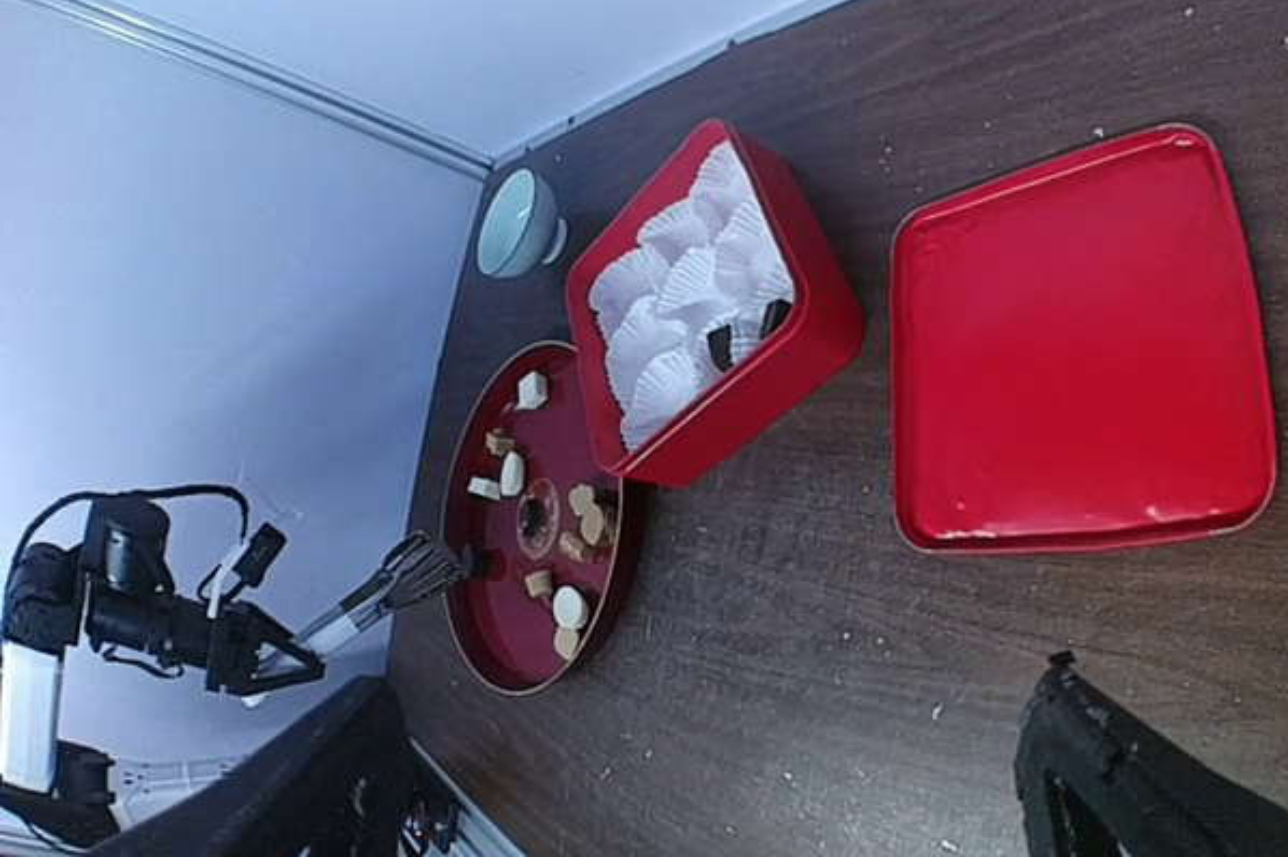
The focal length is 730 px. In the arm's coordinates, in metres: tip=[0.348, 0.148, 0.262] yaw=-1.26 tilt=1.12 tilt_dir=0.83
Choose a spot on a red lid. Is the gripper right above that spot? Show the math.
Red lid: pixel (1084, 403)
Spot straight below the gripper: (1143, 653)
Offset right in the picture ≈ -0.007 m
Offset up in the picture ≈ 0.115 m
Picture right, in the arm's axes = (cos(yaw), sin(yaw)) = (cos(-1.26), sin(-1.26)) = (0.306, -0.952)
Picture up, in the arm's axes = (-sin(yaw), cos(yaw)) = (0.952, 0.306)
Move = offset right × picture right + offset up × picture up = -0.007 × (0.306, -0.952) + 0.115 × (0.952, 0.306) = (0.107, 0.042) m
Target = tip + move = (0.348, 0.148) + (0.107, 0.042) = (0.455, 0.190) m
Length of the move = √(0.107² + 0.042²) = 0.115 m
Lined up (within 0.02 m)? 0.115 ≥ 0.02, so no
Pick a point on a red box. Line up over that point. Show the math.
Red box: pixel (821, 339)
Spot straight below the gripper: (1143, 653)
Offset right in the picture ≈ -0.129 m
Offset up in the picture ≈ 0.182 m
Picture right, in the arm's axes = (cos(yaw), sin(yaw)) = (cos(-1.26), sin(-1.26)) = (0.306, -0.952)
Picture up, in the arm's axes = (-sin(yaw), cos(yaw)) = (0.952, 0.306)
Move = offset right × picture right + offset up × picture up = -0.129 × (0.306, -0.952) + 0.182 × (0.952, 0.306) = (0.134, 0.178) m
Target = tip + move = (0.348, 0.148) + (0.134, 0.178) = (0.482, 0.326) m
Length of the move = √(0.134² + 0.178²) = 0.223 m
Lined up already (within 0.02 m)? 0.223 ≥ 0.02, so no
